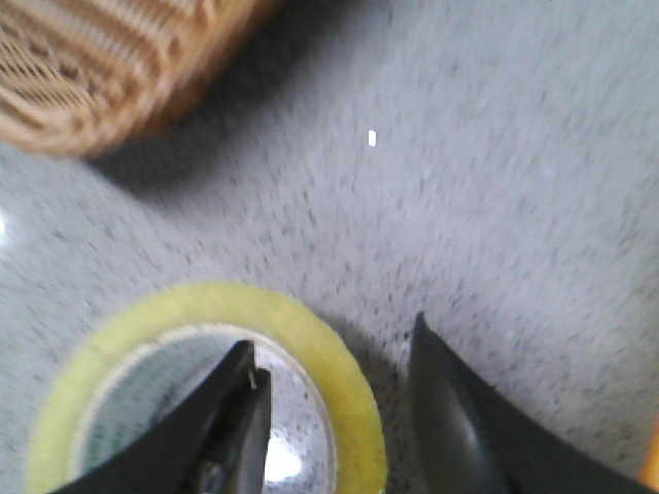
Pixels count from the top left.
To be aimed dead at the yellow woven basket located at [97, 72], I should move in my camera view up.
Counting only the direction the gripper points, the yellow woven basket is ahead of the jaw tips by 16.0 cm.
Compared with the fingertips, the tape located at [151, 354] sits off to the side by 6.0 cm to the left.
To reach the yellow woven basket, the hand has to go left.
Along the gripper's pointing direction, the tape located at [151, 354] lies ahead of the fingertips by 4.4 cm.
